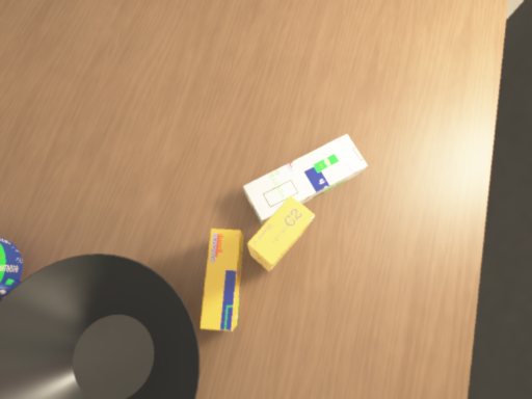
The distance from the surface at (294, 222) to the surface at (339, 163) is 5.2 inches.
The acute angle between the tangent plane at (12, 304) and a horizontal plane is 49 degrees.
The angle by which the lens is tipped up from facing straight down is 15 degrees.
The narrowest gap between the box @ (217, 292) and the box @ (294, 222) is 0.4 inches.
